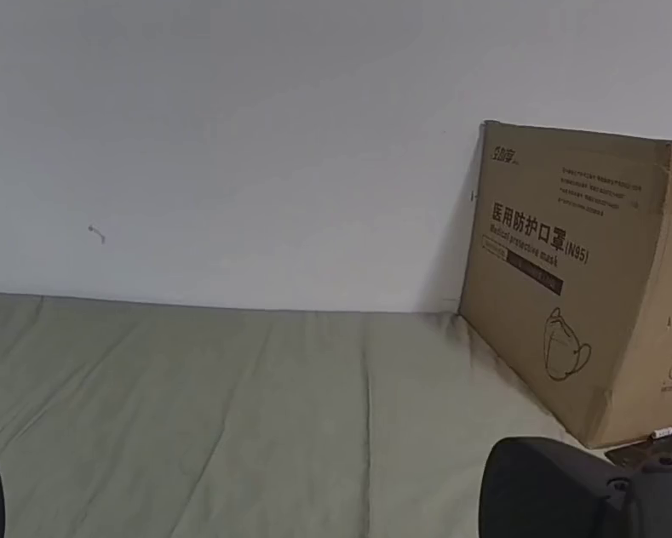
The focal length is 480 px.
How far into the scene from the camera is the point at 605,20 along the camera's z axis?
109.1cm

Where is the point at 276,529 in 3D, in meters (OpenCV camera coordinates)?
(-0.057, 0.305, 0.513)

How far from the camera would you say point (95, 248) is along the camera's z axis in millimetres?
1044

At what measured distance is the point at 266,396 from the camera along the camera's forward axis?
31.10 inches

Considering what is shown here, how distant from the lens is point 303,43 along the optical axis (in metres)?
0.998

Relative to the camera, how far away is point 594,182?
768 mm

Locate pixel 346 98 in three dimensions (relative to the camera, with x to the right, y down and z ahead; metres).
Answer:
(0.032, -0.384, 1.055)

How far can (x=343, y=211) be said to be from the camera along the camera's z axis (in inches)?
44.83

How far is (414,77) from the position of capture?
1070mm

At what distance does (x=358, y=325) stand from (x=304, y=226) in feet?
0.859

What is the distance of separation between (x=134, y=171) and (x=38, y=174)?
0.788ft

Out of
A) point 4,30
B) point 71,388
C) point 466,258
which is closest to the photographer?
point 71,388

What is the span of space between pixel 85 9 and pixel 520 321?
1167 mm

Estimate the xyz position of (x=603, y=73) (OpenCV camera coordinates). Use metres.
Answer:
(0.749, -0.498, 1.135)

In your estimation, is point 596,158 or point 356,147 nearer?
point 596,158

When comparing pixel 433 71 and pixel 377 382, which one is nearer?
pixel 377 382

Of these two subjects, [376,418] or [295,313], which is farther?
[295,313]

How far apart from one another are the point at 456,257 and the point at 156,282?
0.753 m

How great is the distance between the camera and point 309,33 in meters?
0.993

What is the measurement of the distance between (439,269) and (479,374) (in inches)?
13.96

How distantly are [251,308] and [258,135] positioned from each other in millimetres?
414

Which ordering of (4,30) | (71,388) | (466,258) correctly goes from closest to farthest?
(71,388)
(4,30)
(466,258)

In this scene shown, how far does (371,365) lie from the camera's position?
94.4cm
